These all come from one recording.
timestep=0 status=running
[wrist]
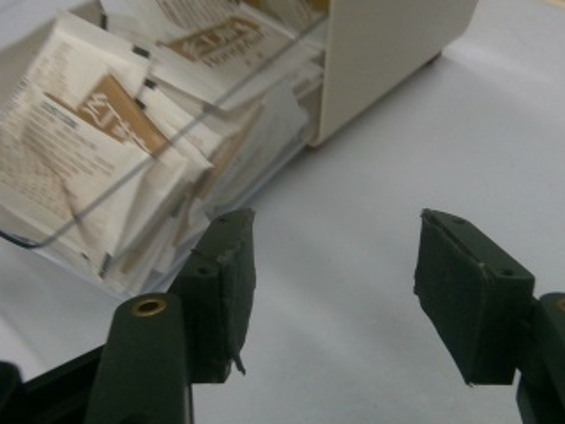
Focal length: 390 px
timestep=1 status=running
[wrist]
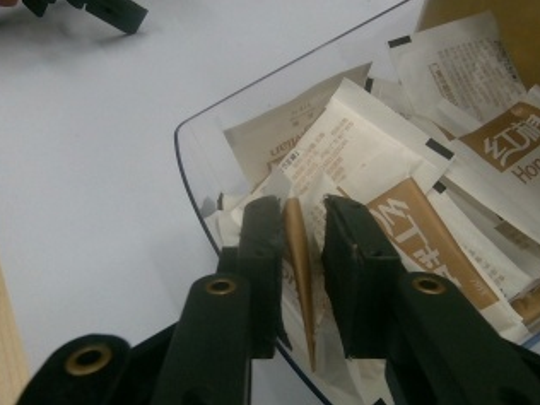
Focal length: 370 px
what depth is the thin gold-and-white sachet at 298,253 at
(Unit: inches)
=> 3.4
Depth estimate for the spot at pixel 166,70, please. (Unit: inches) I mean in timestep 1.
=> 10.2
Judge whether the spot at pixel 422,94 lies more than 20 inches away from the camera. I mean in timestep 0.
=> no
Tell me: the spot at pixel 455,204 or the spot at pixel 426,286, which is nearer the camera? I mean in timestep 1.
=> spot at pixel 426,286
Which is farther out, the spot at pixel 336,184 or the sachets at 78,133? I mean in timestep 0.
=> spot at pixel 336,184
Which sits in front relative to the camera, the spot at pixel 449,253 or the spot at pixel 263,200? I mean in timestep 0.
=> spot at pixel 449,253
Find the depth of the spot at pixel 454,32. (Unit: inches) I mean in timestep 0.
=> 9.2
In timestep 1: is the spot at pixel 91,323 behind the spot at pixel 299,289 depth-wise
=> yes
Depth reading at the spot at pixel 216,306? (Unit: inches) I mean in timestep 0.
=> 2.9
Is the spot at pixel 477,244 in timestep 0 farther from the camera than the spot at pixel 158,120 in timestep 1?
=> no
